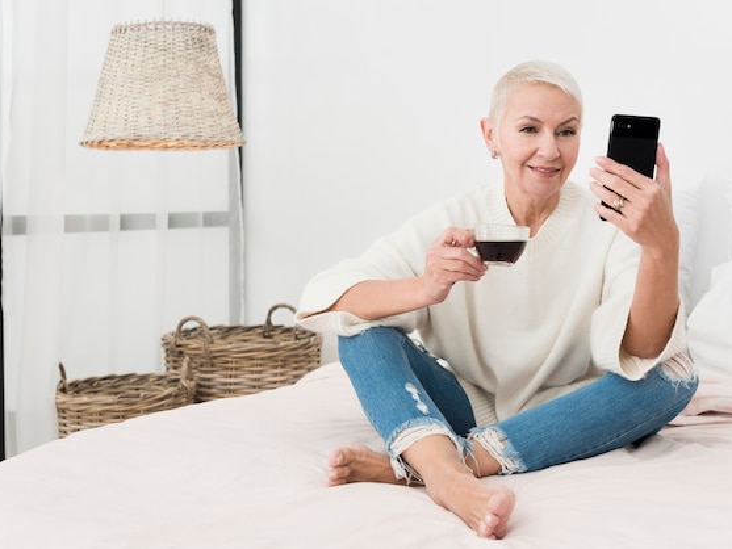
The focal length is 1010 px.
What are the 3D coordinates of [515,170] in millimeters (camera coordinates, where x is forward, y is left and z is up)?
(1911, -283, 197)

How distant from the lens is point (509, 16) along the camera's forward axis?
3.22 metres

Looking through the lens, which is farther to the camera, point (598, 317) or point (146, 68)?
point (146, 68)

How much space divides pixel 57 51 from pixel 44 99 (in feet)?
0.50

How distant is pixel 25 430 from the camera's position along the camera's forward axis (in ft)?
9.77

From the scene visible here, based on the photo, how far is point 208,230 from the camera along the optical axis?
12.6 feet

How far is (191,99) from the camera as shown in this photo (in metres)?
2.86

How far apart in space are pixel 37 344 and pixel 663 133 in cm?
193

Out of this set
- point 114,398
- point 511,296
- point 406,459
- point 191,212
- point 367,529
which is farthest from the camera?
point 191,212

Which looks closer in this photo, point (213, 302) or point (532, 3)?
point (532, 3)

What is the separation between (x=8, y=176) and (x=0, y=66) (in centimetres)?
31

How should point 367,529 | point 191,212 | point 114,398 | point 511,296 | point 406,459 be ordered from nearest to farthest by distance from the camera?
1. point 367,529
2. point 406,459
3. point 511,296
4. point 114,398
5. point 191,212

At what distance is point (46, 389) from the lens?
3.03 m

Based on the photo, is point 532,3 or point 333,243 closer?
point 532,3

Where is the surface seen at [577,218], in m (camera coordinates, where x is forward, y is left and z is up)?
(1.94, -0.41, 0.11)

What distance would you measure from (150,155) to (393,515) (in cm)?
238

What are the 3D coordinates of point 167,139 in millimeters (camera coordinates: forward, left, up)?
(2796, 547, 371)

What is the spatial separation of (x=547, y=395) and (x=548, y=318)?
0.49 ft

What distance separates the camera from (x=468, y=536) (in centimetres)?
131

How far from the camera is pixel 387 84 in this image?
3.55 meters

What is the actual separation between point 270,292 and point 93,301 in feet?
2.96

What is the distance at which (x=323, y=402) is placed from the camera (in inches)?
83.5

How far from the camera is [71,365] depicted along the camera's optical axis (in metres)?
3.18
